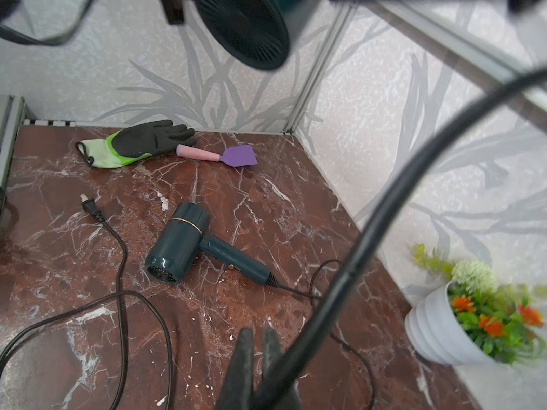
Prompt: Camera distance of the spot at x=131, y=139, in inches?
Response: Approx. 18.9 in

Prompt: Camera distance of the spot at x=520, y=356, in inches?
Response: Approx. 14.3 in

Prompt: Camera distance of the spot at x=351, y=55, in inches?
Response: Approx. 25.2 in

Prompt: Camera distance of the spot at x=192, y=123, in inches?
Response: Approx. 26.9 in

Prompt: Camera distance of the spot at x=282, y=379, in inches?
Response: Approx. 2.6 in

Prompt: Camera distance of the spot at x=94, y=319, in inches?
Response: Approx. 11.6 in

